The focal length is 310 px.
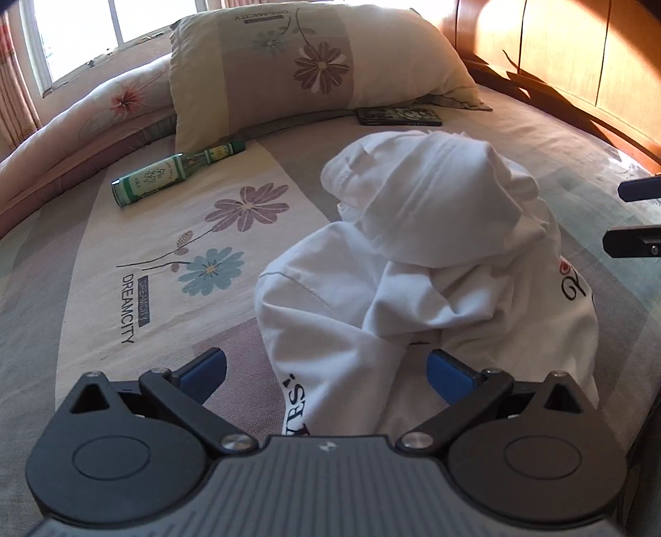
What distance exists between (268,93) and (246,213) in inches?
10.71

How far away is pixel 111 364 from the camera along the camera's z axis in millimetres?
234

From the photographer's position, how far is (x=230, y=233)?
34.6 centimetres

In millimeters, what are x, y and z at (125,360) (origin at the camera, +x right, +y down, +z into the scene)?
(-188, 77, 236)

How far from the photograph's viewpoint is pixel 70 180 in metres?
0.568

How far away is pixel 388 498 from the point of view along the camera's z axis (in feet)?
0.141

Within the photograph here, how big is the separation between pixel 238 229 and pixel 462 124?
0.471 meters

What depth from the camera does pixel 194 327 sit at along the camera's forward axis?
0.845 feet

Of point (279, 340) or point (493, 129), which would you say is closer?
point (279, 340)

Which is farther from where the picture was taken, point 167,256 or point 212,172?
point 212,172

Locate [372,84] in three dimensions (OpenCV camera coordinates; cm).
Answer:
(8.9, -38.0, 51.2)

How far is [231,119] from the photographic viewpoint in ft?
1.581

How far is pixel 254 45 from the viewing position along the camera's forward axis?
1.421 ft

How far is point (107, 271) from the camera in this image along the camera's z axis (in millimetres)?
325

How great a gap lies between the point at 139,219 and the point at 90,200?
0.239m

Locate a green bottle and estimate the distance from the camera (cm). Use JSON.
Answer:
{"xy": [173, 174], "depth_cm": 44.4}

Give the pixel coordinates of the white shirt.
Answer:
[413,264]

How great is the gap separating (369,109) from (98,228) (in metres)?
0.550

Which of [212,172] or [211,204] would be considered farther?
[212,172]
